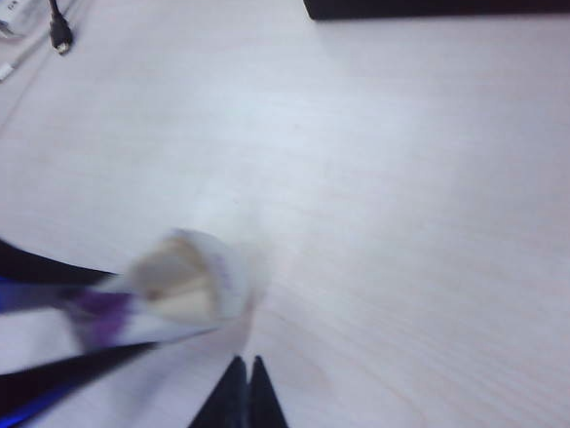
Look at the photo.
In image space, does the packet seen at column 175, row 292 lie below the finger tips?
no

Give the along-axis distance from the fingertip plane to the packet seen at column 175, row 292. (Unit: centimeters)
7.8

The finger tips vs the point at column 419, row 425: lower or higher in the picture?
higher

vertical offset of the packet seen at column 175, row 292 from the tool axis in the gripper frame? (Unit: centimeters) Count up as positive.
-5.5

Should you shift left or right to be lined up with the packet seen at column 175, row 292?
left

